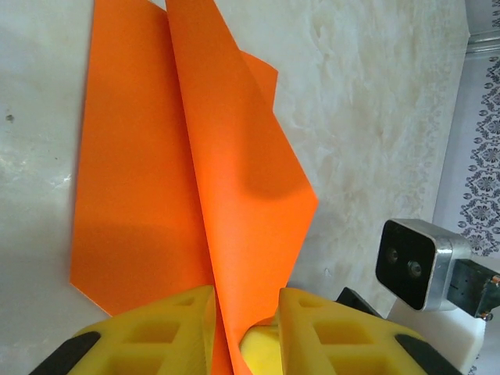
(1) Compute the x-y correction (end-effector frame, no approach) needed to point the gripper at the orange paper at 195,195. Use centimetres.
Solution: 2.2 cm to the left and 1.1 cm up
(2) How much approach distance remains between the fingertips and the orange paper at 195,195? Use centimetres.
Solution: 4.9 cm
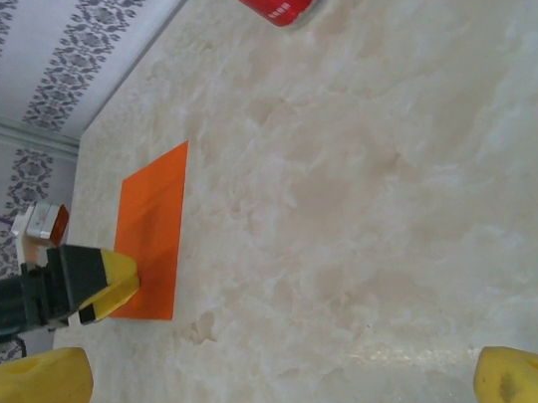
(3) How much approach distance remains between the fingertips and the orange paper at 151,202? Use centimetres.
Solution: 37.6 cm
